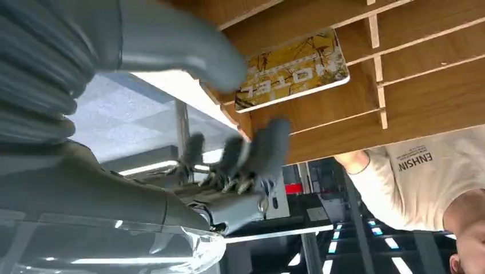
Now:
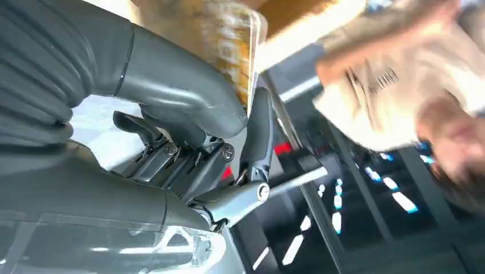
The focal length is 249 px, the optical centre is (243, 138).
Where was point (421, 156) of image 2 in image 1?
hidden
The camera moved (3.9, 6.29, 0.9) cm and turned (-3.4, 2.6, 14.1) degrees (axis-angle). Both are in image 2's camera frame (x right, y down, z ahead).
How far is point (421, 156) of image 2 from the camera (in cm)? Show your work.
Same point in image 1: hidden, so can't triangulate
Depth by eye ≈ 277.1 cm
